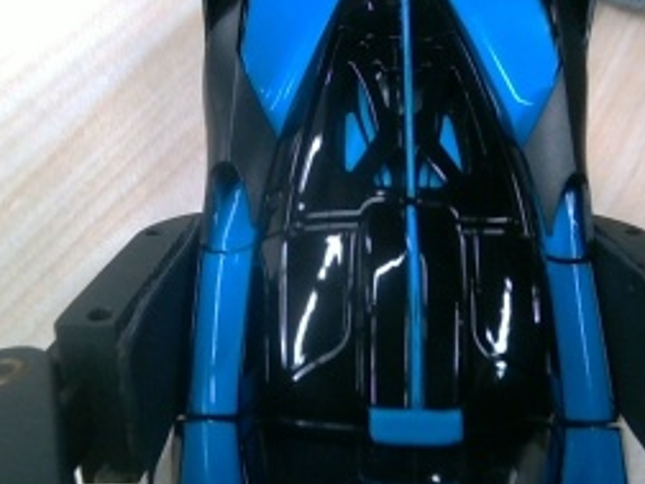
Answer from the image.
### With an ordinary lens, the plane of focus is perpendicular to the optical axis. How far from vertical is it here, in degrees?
71°

